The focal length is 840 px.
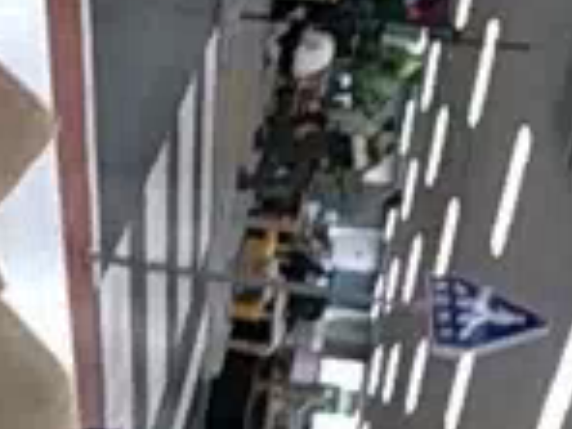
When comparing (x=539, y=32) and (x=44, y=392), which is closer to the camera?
(x=44, y=392)

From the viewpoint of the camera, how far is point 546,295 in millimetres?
6423

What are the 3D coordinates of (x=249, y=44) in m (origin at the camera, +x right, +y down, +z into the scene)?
(-0.374, -1.681, 8.160)

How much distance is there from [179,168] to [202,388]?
357.4cm

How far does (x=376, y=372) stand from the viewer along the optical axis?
34.253ft

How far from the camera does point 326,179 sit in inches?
388.70

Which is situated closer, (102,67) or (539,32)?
(102,67)

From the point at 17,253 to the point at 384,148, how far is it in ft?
32.653

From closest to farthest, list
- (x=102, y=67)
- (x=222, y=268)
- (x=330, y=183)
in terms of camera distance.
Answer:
(x=102, y=67) < (x=222, y=268) < (x=330, y=183)

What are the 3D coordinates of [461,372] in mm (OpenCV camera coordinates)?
(1565, 1418, 7996)

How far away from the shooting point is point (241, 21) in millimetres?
7448

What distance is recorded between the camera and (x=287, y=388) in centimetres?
1006.4

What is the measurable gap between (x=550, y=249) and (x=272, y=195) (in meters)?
3.854

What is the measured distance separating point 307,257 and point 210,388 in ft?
7.120

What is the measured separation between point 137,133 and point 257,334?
17.256ft

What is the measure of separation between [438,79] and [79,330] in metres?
7.756

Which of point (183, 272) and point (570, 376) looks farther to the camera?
point (570, 376)

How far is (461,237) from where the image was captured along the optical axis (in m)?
9.586

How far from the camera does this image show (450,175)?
34.168ft

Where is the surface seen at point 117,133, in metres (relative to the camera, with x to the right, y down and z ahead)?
(-0.825, -0.396, 4.013)

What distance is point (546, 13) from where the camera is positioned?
7.067m

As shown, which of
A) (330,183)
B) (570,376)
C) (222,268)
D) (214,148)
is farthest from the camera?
(330,183)

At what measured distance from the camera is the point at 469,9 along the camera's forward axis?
10.178 metres
